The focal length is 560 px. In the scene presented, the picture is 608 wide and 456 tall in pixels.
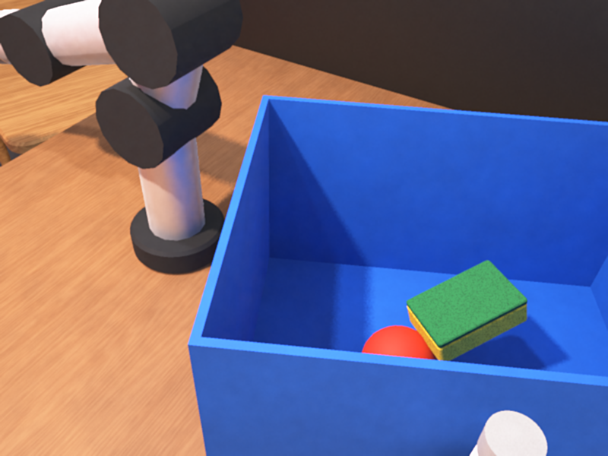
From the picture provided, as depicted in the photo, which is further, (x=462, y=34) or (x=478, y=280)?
(x=462, y=34)

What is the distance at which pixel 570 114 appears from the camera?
2.917 feet

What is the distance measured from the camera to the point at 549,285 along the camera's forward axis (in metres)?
0.671

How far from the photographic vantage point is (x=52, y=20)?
2.032 ft

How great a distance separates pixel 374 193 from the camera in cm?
60.9

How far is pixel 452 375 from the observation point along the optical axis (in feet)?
1.055

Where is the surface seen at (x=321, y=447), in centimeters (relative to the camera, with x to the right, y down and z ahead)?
(1.2, 15.3, 39.1)

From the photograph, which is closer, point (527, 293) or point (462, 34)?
point (527, 293)

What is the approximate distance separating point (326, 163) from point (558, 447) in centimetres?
33.9

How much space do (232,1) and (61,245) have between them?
379 mm

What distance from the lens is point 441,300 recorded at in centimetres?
51.8

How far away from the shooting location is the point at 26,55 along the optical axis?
66.5cm

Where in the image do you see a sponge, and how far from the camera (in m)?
(467, 311), 0.502 m

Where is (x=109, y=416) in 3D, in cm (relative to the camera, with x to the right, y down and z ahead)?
(-18.3, 17.8, 52.8)

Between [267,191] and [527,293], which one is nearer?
[267,191]

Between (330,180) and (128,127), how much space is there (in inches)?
8.41

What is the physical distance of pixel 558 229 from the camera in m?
0.619

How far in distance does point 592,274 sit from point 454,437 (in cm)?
38.7
